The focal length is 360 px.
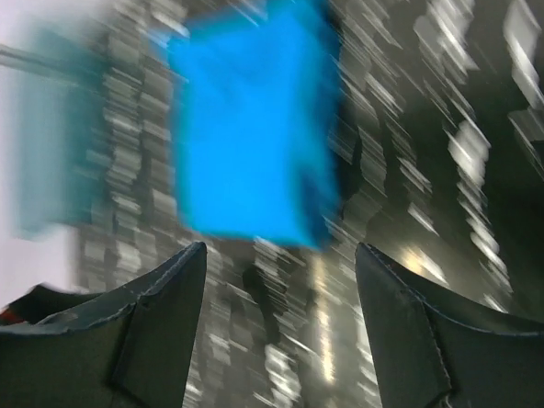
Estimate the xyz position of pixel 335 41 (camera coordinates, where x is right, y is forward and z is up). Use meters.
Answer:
(0.049, 0.274, 0.124)

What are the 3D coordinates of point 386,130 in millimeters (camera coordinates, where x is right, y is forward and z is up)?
(81, 252, 52)

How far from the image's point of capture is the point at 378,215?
25.8cm

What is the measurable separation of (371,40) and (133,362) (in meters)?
0.256

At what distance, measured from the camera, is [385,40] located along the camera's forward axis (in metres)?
0.250

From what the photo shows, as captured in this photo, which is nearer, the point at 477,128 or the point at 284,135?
the point at 477,128

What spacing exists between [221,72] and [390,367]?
0.861 ft

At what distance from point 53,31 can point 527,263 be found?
80.6cm

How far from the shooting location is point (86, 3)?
581 mm

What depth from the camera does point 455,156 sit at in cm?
22.2

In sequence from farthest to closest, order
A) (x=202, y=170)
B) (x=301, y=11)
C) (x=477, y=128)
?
(x=202, y=170) > (x=301, y=11) > (x=477, y=128)

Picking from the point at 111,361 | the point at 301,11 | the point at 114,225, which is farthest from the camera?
the point at 114,225

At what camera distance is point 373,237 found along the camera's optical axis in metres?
0.261

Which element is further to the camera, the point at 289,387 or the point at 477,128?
the point at 289,387

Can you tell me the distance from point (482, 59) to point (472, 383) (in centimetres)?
21.3

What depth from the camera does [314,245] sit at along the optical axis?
0.912 feet

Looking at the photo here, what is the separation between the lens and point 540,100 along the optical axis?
7.55 inches

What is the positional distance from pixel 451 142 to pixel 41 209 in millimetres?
748

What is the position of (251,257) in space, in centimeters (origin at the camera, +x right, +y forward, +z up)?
(-2.0, 34.7, -5.2)

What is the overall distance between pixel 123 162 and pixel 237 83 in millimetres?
288

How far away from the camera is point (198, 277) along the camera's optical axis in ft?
0.450

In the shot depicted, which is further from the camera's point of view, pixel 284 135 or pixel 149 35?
pixel 149 35

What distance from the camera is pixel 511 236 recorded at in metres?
0.203
